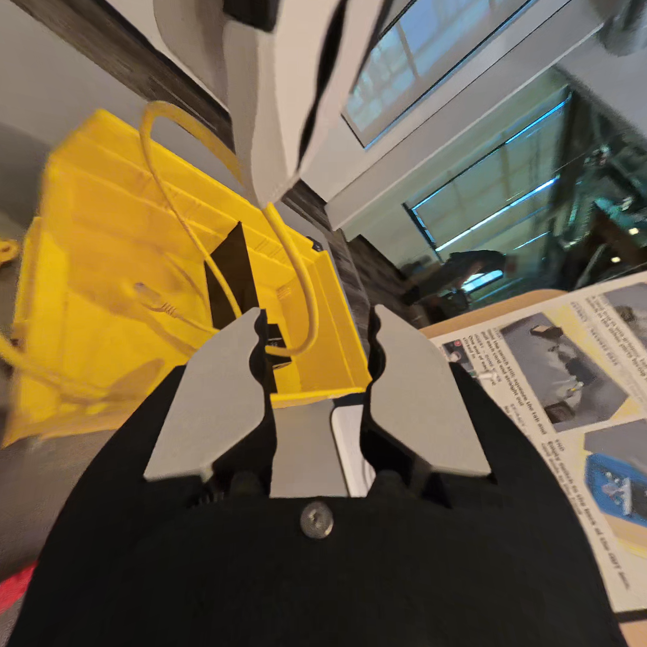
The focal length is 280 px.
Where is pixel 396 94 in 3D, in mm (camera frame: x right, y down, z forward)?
(704, -2198, 2710)

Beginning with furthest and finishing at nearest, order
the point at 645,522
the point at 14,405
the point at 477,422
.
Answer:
1. the point at 645,522
2. the point at 14,405
3. the point at 477,422

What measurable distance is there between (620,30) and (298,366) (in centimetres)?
356.1

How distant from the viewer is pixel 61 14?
1405 millimetres

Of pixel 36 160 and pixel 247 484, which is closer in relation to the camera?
pixel 247 484

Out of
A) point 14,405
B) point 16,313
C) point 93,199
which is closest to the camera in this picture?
point 14,405

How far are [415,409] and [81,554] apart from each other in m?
0.076

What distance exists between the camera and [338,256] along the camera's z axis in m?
3.164

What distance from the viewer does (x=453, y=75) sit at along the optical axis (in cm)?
262.2

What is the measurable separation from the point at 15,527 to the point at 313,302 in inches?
8.00

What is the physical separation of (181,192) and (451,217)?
5.217 meters

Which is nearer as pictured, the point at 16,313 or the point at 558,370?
the point at 16,313

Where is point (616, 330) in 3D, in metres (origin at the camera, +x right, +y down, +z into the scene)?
(0.327, 0.008, 0.314)

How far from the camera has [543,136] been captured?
3.687 m

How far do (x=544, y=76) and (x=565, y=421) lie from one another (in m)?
3.734

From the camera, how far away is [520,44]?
2.521 meters

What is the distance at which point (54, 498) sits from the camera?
0.164m

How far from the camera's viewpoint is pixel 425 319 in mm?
4605

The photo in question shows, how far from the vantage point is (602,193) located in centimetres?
339.5

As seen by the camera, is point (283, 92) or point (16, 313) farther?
point (16, 313)

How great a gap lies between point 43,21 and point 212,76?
86.31 inches

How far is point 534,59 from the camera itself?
8.013 ft

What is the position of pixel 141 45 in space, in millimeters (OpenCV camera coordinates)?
(-1210, -1850, 1861)
